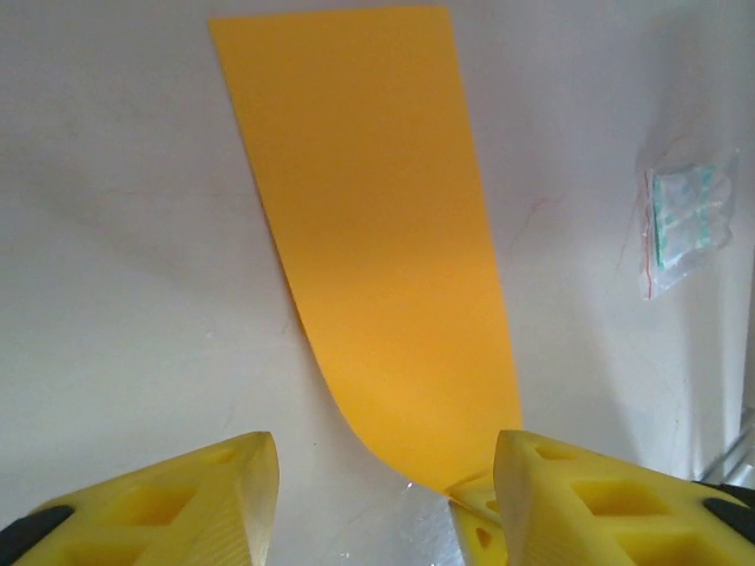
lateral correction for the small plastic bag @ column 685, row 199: Right by 23 centimetres
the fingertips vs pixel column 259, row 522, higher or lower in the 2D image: Higher
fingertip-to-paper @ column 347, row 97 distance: 12 centimetres
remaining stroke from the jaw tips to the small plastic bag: 27 centimetres
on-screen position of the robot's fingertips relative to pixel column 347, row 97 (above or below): Below
